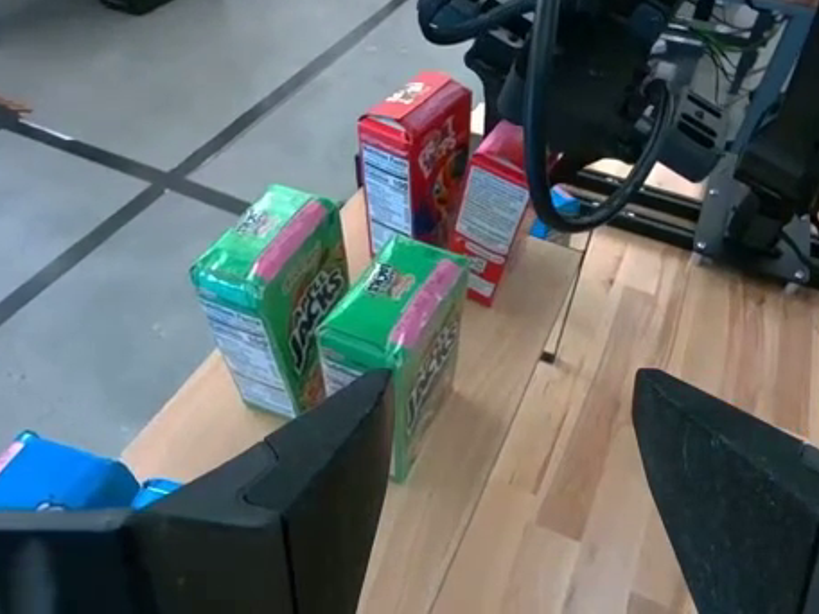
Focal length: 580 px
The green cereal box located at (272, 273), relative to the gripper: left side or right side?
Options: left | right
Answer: left
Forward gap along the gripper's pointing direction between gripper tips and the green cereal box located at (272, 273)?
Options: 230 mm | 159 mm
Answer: 159 mm
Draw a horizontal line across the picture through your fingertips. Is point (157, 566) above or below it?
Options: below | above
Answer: below
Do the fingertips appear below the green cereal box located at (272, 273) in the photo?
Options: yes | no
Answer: yes
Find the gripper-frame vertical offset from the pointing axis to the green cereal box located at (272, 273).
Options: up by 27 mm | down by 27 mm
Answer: down by 27 mm
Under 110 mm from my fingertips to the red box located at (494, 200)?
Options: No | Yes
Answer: No
